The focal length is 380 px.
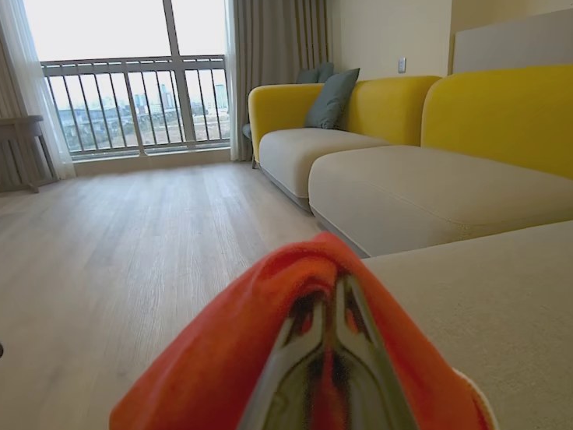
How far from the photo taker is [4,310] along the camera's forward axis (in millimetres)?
1400

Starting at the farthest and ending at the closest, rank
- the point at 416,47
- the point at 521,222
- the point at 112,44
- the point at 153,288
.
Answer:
the point at 112,44 > the point at 416,47 > the point at 153,288 > the point at 521,222

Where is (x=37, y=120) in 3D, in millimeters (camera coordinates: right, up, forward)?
(-1979, 755, 3292)

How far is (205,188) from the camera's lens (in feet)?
9.431

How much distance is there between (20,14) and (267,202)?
2.701 meters

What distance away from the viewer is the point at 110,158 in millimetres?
3727

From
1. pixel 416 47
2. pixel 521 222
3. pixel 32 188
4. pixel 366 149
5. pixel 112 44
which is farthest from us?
pixel 112 44

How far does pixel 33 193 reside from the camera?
316.6 cm

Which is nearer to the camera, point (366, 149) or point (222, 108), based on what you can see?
point (366, 149)

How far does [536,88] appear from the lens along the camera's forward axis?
48.50 inches

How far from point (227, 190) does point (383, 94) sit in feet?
4.054

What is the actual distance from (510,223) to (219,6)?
12.336 ft

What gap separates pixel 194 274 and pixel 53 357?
0.534 metres

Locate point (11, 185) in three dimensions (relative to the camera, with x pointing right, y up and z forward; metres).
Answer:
(-2.183, 0.237, 3.287)

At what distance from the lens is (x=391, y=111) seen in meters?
2.135

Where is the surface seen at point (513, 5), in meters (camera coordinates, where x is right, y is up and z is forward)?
(1.264, 1.174, 2.043)

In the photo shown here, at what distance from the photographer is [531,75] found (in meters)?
1.274

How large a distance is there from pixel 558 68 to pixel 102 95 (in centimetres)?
371.0

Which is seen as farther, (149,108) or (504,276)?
(149,108)

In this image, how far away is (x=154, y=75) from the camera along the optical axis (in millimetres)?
3842

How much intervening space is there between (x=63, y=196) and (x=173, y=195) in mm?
887

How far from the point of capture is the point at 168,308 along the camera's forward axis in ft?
4.274
